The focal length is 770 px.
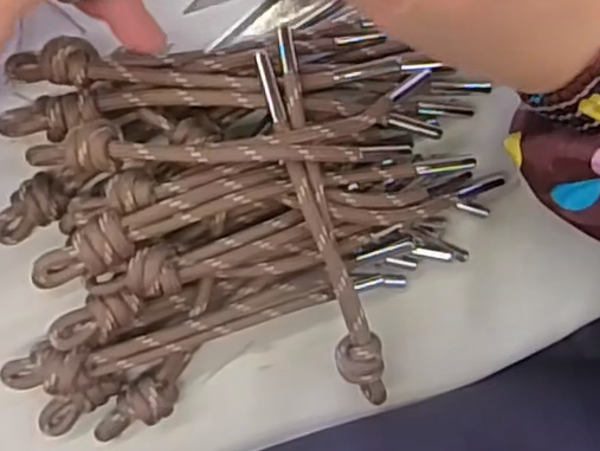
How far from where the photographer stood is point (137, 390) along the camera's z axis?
283mm

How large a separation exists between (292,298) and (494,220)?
85 mm

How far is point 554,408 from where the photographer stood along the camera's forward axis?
11.67 inches

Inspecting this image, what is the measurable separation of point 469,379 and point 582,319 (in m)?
0.053

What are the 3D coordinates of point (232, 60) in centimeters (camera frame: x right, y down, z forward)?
(-2.2, -5.7, 26.8)

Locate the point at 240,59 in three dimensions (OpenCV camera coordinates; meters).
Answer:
(-0.019, -0.057, 0.269)

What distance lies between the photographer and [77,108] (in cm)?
26.2

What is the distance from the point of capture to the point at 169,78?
0.262 meters

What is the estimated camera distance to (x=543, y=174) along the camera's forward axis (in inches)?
9.26

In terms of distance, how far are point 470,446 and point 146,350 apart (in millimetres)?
121

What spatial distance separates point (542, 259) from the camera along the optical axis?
11.78 inches

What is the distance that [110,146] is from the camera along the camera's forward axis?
0.824 ft

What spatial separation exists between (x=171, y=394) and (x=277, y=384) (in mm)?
39

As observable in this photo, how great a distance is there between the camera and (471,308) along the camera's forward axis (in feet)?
0.969

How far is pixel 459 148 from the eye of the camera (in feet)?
0.959

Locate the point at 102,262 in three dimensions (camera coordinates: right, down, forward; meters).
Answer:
(-0.060, 0.011, 0.246)
